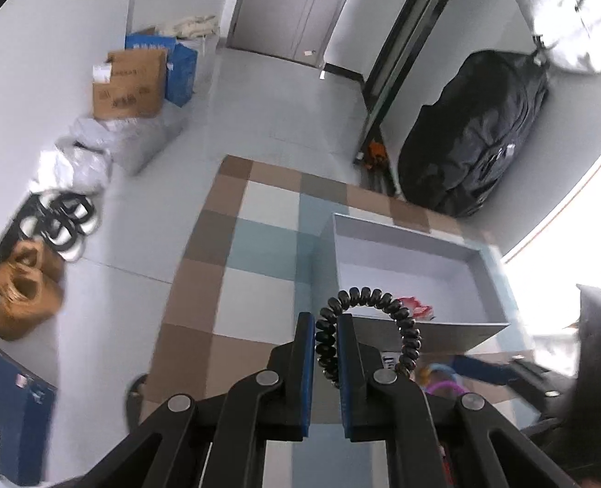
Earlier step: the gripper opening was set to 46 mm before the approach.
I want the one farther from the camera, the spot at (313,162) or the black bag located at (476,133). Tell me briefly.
The farther one is the spot at (313,162).

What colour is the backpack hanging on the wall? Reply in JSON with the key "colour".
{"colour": "black"}

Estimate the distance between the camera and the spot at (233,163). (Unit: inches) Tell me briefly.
It's roughly 13.3 inches from the lens.

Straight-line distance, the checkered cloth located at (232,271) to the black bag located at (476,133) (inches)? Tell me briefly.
My estimate is 19.8 inches.

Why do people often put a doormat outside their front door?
It lets people wipe dirt off their shoes before going inside.

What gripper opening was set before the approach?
The gripper opening was set to 46 mm.

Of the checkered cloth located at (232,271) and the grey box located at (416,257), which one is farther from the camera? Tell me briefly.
The grey box.

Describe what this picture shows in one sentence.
A dark gripper holds a coiled ring over a table with a checked cover and an open box, with shoes, bags and a door in the room beyond.

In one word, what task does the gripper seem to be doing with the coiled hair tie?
Sorting

